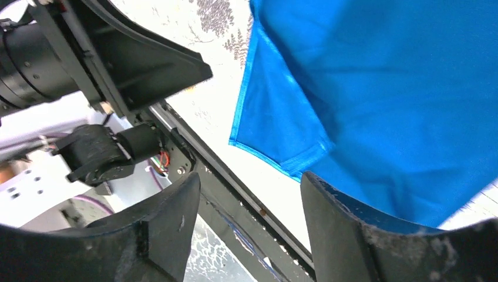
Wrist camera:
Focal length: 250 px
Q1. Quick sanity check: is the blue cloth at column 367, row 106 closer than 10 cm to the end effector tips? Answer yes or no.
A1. No

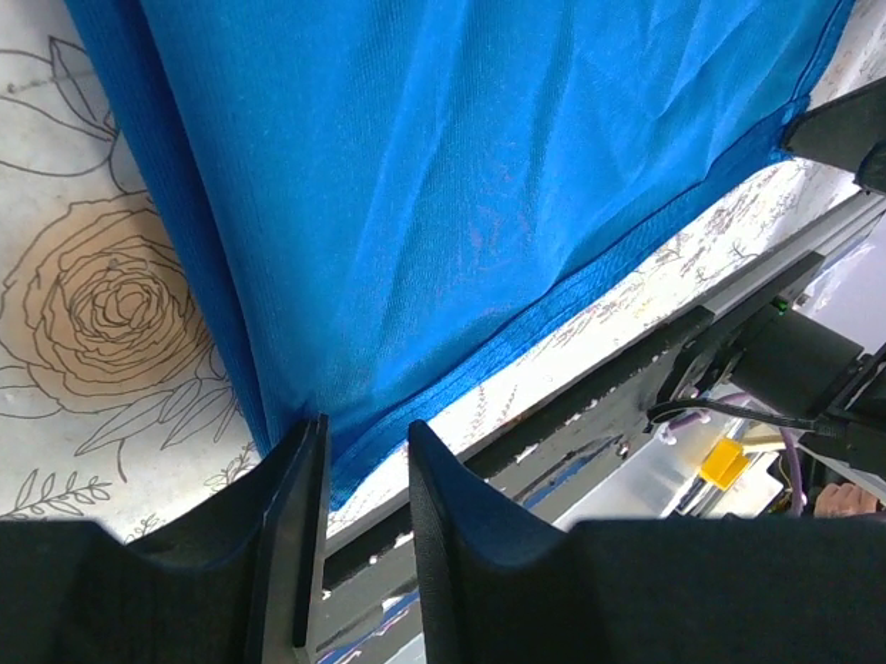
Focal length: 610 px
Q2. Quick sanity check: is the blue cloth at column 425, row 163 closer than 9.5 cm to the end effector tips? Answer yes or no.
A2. Yes

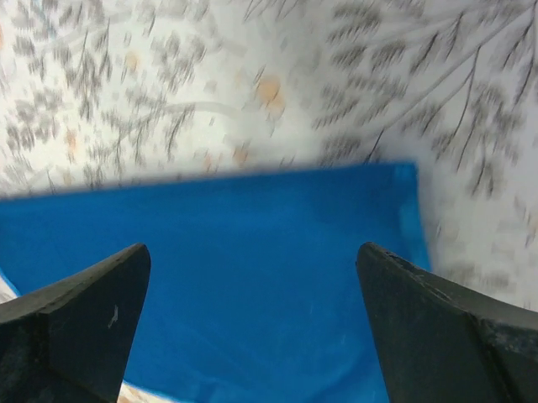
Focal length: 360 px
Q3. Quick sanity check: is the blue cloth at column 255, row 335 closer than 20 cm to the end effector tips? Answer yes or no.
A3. Yes

